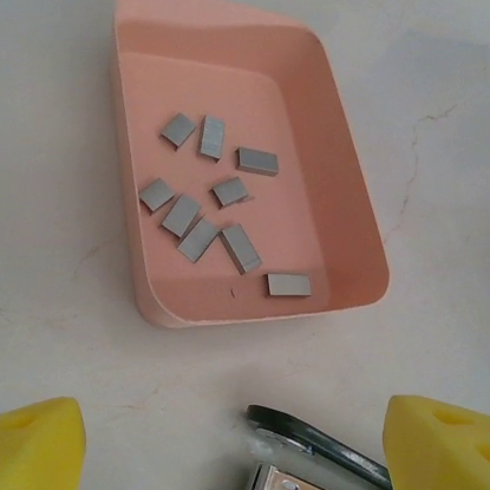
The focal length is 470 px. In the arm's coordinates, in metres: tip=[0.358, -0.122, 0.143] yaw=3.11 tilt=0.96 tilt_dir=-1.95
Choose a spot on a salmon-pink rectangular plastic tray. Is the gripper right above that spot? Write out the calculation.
Salmon-pink rectangular plastic tray: at (195, 56)
Spot straight below the gripper: (108, 442)
Error right in the image ≈ 0.029 m
Error up in the image ≈ 0.220 m
Image right, in the arm's axes = (cos(yaw), sin(yaw)) = (cos(3.11), sin(3.11)) = (-1.000, 0.032)
Image up, in the arm's axes = (-sin(yaw), cos(yaw)) = (-0.032, -1.000)
Move = error right * image right + error up * image up = 0.029 * (-1.000, 0.032) + 0.220 * (-0.032, -1.000) = (-0.036, -0.219) m
New position = tip + move = (0.358, -0.122) + (-0.036, -0.219) = (0.322, -0.341) m
Distance to move = sqrt((-0.036)^2 + (-0.219)^2) = 0.222 m
Lined up (within 0.02 m)? 0.222 >= 0.02, so no
